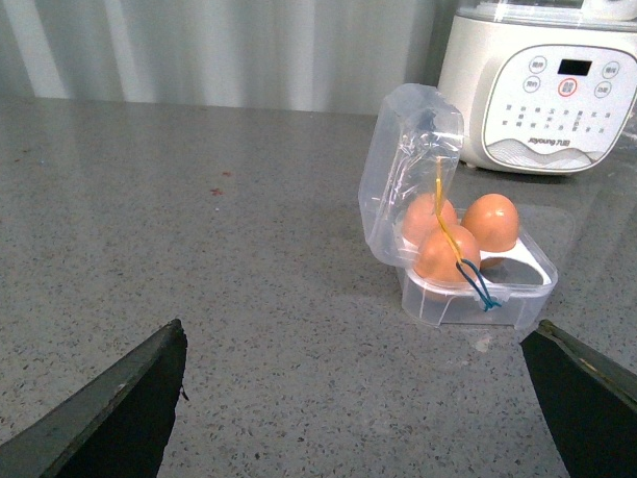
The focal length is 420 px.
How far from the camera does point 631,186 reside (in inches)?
20.29

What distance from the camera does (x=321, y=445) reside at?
7.81 inches

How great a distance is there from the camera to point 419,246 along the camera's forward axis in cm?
27.0

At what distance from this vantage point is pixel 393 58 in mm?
696

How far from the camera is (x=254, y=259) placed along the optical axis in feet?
1.092

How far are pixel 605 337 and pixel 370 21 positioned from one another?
1.925 feet

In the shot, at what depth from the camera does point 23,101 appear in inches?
28.51

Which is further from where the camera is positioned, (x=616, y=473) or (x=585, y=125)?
(x=585, y=125)

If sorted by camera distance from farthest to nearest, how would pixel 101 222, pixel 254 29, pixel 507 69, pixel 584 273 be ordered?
pixel 254 29 → pixel 507 69 → pixel 101 222 → pixel 584 273

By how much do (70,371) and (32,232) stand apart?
181 millimetres

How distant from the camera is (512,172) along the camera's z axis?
1.738ft

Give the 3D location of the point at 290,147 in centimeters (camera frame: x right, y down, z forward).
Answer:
(-3.8, -12.6, 57.5)

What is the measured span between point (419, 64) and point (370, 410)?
631 millimetres

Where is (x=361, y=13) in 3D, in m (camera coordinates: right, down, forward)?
(0.069, -0.361, 0.667)

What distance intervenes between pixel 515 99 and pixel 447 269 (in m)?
0.285

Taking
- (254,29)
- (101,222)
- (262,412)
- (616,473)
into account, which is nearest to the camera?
(616,473)

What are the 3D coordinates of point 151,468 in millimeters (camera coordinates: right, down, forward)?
(-34, 47, 83)

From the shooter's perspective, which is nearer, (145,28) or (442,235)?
(442,235)

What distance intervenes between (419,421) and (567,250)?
25.4cm

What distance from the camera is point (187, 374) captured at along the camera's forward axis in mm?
231

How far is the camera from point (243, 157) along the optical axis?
53.2cm

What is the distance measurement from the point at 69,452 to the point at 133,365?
0.022 meters

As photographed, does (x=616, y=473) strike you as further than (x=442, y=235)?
No
